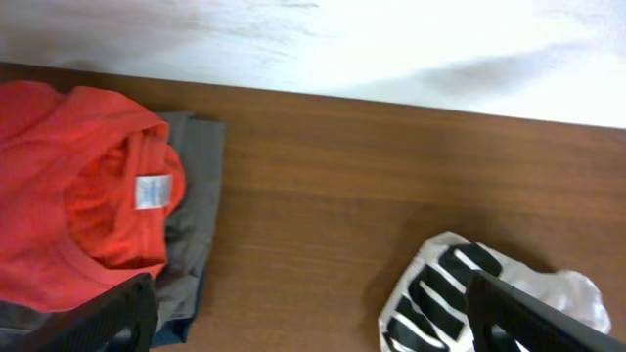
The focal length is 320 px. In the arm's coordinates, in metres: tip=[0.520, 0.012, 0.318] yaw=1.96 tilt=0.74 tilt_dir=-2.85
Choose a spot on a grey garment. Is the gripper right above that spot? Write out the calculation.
Grey garment: at (197, 135)
Where the gripper would land: (290, 273)
Gap right in the picture ≈ -0.124 m
Gap up in the picture ≈ 0.169 m
Picture right, in the arm's axes = (cos(yaw), sin(yaw)) = (cos(1.96), sin(1.96)) = (-0.379, 0.925)
Picture up, in the arm's axes = (-sin(yaw), cos(yaw)) = (-0.925, -0.379)
Move = gap right * picture right + gap up * picture up = -0.124 * (-0.379, 0.925) + 0.169 * (-0.925, -0.379) = (-0.109, -0.179) m
Goal = tip + move = (0.520, 0.012) + (-0.109, -0.179) = (0.411, -0.167) m
Distance to move = sqrt((-0.109)^2 + (-0.179)^2) = 0.210 m
Lined up (within 0.02 m)? 0.210 >= 0.02, so no
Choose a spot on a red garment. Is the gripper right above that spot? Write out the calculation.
Red garment: at (83, 141)
Where the gripper would land: (290, 273)
Gap right in the picture ≈ -0.222 m
Gap up in the picture ≈ 0.132 m
Picture right, in the arm's axes = (cos(yaw), sin(yaw)) = (cos(1.96), sin(1.96)) = (-0.379, 0.925)
Picture up, in the arm's axes = (-sin(yaw), cos(yaw)) = (-0.925, -0.379)
Move = gap right * picture right + gap up * picture up = -0.222 * (-0.379, 0.925) + 0.132 * (-0.925, -0.379) = (-0.038, -0.255) m
Goal = tip + move = (0.520, 0.012) + (-0.038, -0.255) = (0.482, -0.243) m
Distance to move = sqrt((-0.038)^2 + (-0.255)^2) = 0.258 m
Lined up (within 0.02 m)? 0.258 >= 0.02, so no
